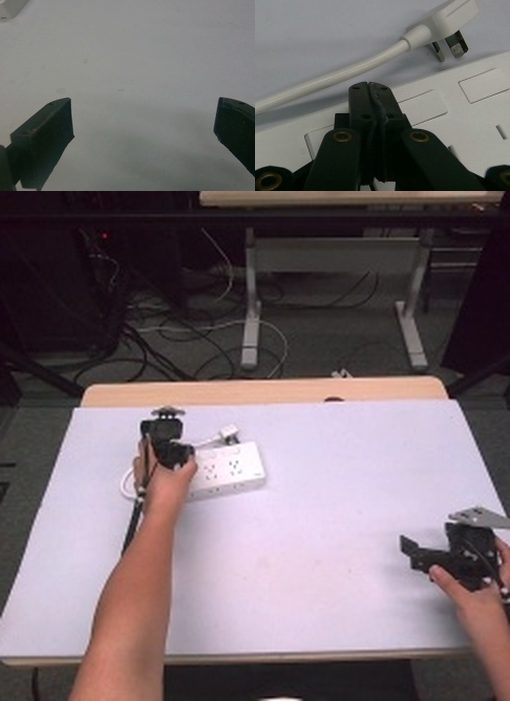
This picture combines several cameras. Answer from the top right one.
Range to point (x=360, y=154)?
6.7 cm
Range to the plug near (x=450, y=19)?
13.9 cm
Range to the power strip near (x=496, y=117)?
13.1 cm
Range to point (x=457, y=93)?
13.1 cm
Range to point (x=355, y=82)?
14.8 cm
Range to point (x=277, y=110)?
12.7 cm
